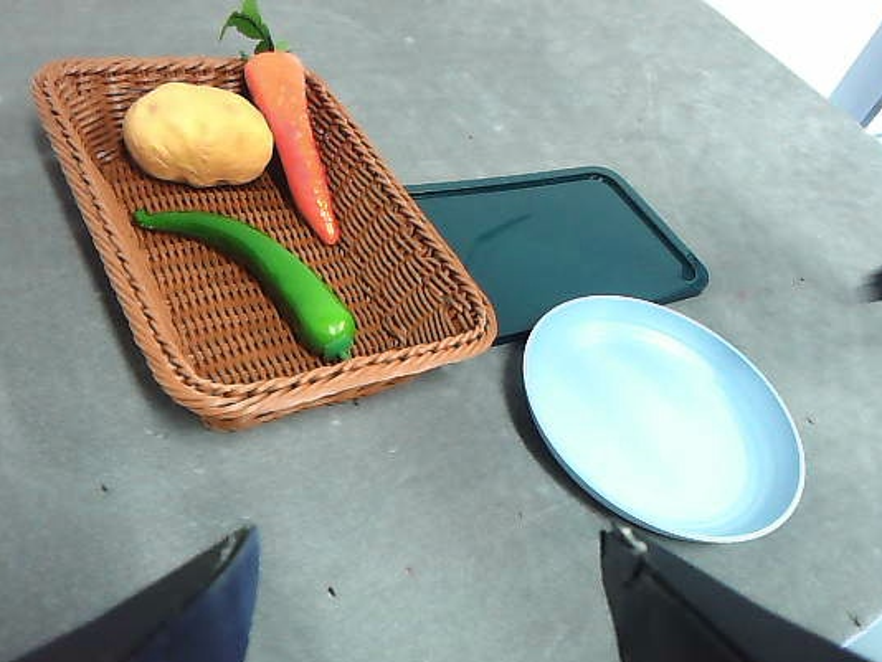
**Question:** With x increasing rightward, is the step dx from the orange-yellow oval fruit at (x=197, y=132) to the image centre positive?
[A] yes
[B] no
**Answer:** A

**Question:** Would the test x < width / 2 evaluate to true for the orange-yellow oval fruit at (x=197, y=132)?
[A] yes
[B] no
**Answer:** A

